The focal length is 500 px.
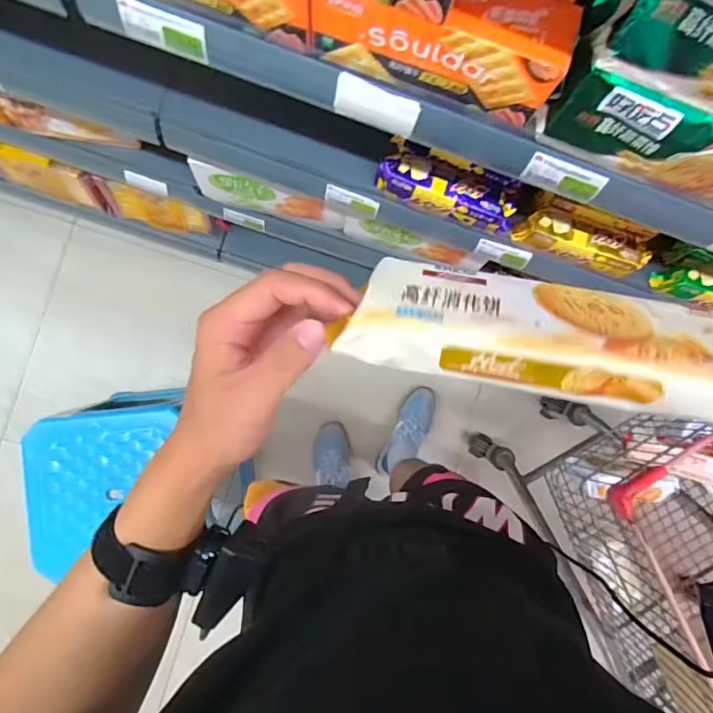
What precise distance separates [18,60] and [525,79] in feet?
2.253

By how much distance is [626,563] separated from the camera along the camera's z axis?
2.549 feet

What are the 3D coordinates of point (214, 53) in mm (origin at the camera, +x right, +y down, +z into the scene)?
(-134, -286, 493)

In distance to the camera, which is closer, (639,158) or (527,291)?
(527,291)

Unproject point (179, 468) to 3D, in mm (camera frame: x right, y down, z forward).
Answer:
(-101, 65, 283)

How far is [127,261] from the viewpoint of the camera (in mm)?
1371

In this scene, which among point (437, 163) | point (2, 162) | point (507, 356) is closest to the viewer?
point (507, 356)

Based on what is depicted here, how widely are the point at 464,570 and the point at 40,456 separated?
725mm

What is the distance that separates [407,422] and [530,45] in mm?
936

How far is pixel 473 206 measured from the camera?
675 mm

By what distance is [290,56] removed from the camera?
1.562 feet

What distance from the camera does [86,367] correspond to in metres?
1.320

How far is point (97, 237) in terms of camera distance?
4.378 feet

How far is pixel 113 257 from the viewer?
1.349m

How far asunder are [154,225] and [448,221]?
0.726 m

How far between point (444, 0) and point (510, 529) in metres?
0.527

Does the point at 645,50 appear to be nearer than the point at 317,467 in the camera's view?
Yes

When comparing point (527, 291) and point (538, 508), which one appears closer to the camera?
point (527, 291)

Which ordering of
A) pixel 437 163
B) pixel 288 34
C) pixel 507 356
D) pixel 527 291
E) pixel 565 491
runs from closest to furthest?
pixel 507 356, pixel 527 291, pixel 288 34, pixel 437 163, pixel 565 491

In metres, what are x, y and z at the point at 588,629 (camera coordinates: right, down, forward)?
(0.500, 0.588, 1.019)

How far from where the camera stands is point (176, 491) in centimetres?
28.3

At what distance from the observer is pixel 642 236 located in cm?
69.3

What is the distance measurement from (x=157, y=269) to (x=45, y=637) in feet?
4.142
